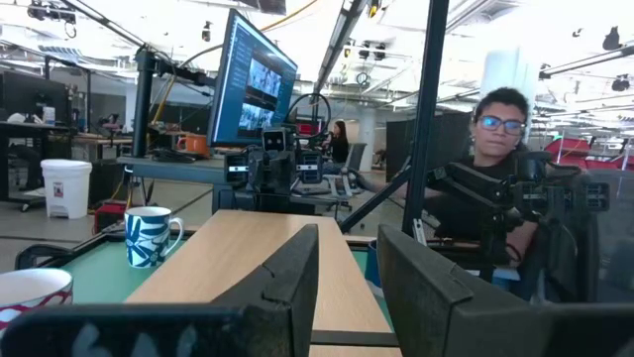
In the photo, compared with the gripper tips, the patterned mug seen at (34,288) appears lower.
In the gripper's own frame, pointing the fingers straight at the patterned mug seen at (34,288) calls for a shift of 29.9 cm left and 15.5 cm down.
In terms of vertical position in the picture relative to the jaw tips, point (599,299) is further down.
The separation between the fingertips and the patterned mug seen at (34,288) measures 37.6 cm.
